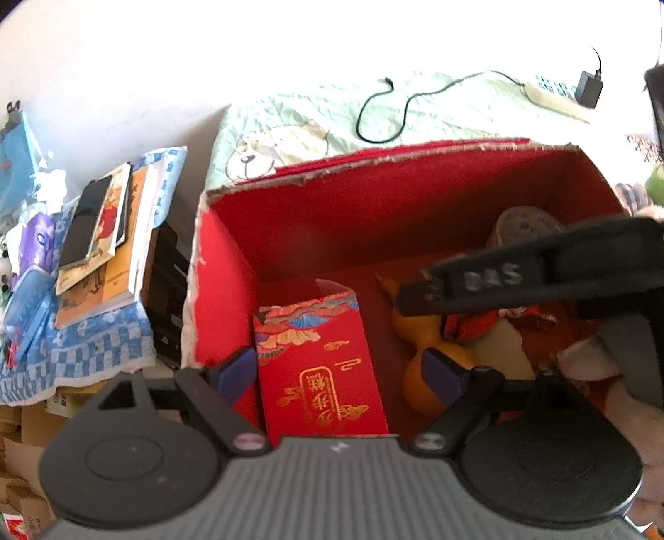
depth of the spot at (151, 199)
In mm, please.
~400 millimeters

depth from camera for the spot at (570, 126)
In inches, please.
~15.4 inches

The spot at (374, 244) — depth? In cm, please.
~26.6 centimeters

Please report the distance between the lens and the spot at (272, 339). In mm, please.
~220 millimeters

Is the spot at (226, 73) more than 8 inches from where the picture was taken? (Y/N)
Y

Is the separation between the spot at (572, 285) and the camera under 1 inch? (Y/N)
N

